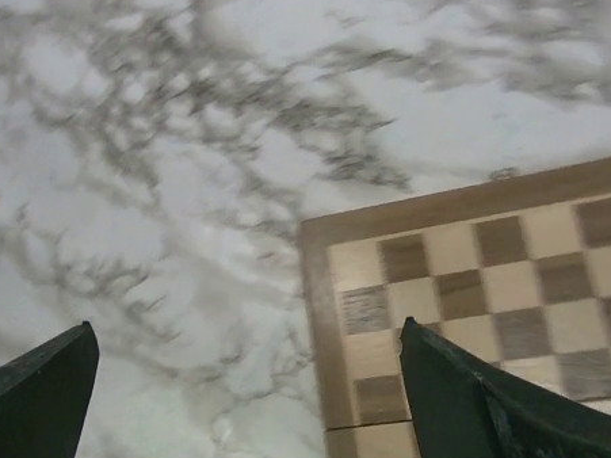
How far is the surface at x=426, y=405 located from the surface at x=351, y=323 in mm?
Around 234 millimetres
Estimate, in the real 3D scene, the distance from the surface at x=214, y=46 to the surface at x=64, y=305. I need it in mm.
Around 255 millimetres
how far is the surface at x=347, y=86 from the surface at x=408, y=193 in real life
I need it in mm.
Around 101 millimetres
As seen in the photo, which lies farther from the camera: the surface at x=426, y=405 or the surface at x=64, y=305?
The surface at x=64, y=305
